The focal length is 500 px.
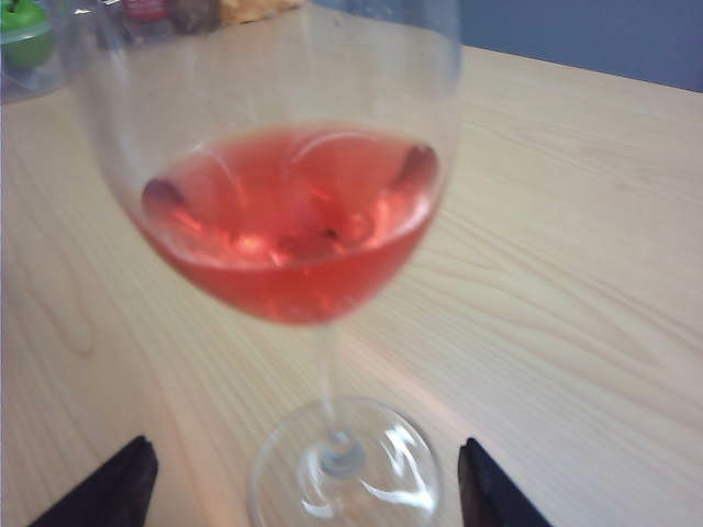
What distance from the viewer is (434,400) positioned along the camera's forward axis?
9.09 inches

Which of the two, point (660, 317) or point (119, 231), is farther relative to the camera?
point (119, 231)

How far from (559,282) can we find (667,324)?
0.057 meters

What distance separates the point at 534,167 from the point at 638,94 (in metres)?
0.209

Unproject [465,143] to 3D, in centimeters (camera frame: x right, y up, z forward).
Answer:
(9.8, 10.8, 45.5)

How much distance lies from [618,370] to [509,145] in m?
0.259

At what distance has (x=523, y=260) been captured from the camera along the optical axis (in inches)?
12.19

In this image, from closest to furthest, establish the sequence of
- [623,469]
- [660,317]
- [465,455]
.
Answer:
1. [465,455]
2. [623,469]
3. [660,317]

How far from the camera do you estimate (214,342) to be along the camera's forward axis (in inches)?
10.69

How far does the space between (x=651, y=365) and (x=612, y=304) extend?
43mm

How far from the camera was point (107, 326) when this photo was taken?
11.32 inches

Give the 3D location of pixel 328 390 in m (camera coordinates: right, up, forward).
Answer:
(-0.014, -0.062, 0.240)

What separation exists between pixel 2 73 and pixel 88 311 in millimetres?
507

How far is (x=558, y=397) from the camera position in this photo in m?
0.227

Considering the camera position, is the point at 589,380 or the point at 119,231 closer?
the point at 589,380

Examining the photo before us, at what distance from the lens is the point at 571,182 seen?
384 millimetres

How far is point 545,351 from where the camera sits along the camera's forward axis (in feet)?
0.820

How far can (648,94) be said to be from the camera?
1.703 ft

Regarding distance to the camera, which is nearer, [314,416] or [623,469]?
[623,469]

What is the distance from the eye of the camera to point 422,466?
0.205 m

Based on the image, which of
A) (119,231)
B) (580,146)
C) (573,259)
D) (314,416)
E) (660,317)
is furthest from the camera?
(580,146)

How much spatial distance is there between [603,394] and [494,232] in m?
0.137

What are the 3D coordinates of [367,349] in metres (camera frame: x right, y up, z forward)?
(0.005, -0.046, 0.259)
